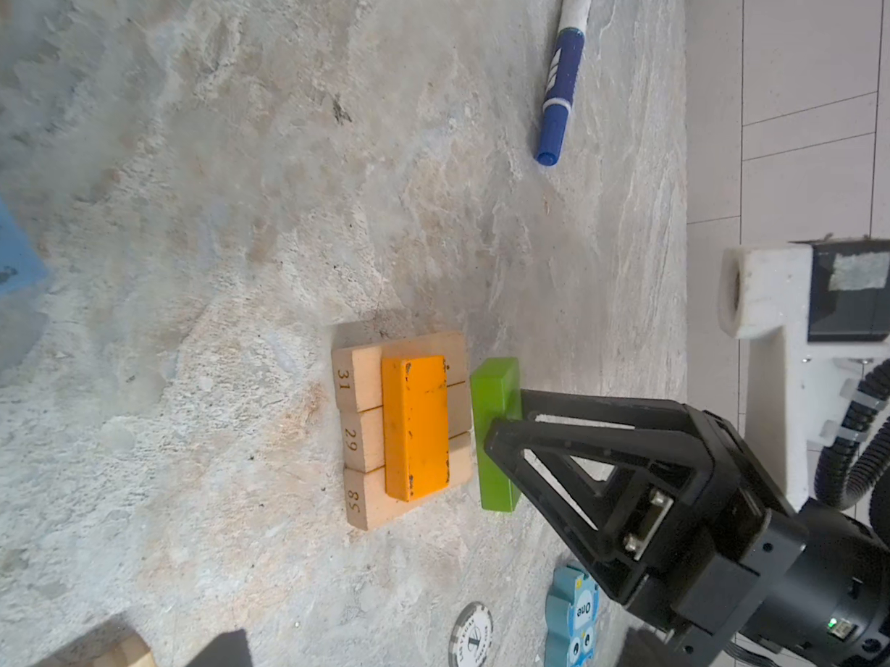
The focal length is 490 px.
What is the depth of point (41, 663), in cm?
13.9
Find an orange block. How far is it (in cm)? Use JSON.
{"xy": [413, 377], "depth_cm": 20.7}
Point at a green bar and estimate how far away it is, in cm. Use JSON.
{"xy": [495, 395], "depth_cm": 21.0}
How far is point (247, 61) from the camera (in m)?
0.18
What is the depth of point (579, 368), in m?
0.39
